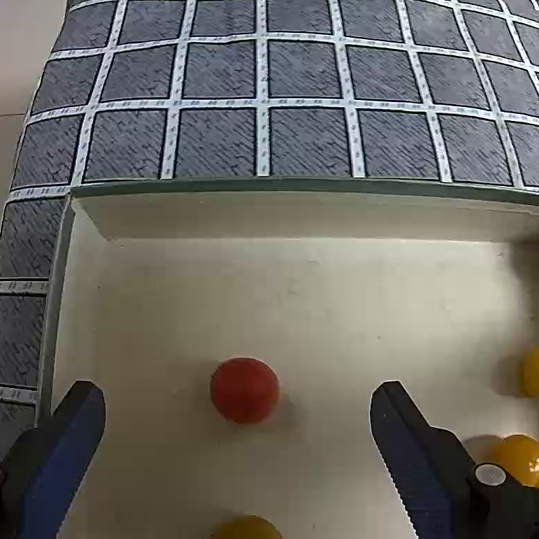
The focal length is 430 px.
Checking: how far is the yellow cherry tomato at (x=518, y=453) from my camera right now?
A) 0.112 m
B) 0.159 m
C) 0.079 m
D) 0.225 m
A
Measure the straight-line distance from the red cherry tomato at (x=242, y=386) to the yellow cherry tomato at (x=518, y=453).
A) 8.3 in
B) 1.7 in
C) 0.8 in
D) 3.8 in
D
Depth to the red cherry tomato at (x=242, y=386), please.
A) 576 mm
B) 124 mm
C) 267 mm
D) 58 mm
B
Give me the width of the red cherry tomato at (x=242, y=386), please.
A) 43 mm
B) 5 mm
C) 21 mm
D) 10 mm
C
